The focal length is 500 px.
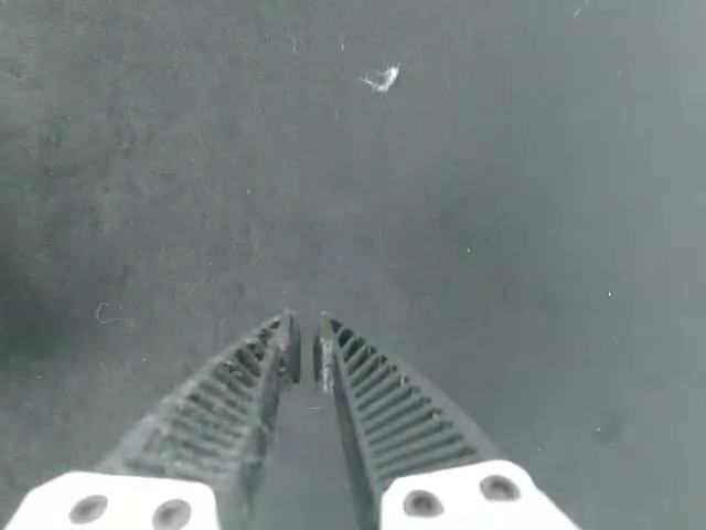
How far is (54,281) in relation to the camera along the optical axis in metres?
0.24

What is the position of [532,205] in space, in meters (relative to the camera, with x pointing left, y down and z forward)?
(-0.110, -0.031, 0.298)

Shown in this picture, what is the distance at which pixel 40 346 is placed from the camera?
9.36 inches

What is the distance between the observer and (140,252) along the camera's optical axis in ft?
0.82

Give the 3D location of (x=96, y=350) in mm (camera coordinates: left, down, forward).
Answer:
(121, 45, 243)

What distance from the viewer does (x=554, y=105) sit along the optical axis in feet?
1.00

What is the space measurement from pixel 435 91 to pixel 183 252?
0.17m

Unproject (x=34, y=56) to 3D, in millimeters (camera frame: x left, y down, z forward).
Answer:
(152, -98, 245)

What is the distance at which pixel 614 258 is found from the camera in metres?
0.31

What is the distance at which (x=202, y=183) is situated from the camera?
259mm

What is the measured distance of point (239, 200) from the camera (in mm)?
263

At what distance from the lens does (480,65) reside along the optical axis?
29.6 centimetres

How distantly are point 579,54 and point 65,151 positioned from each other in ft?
0.98

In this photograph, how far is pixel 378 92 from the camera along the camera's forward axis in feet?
0.93

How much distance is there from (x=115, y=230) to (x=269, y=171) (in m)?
0.08

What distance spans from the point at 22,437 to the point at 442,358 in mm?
212

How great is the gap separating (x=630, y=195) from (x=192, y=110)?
26.4cm

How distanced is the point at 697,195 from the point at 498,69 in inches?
6.14
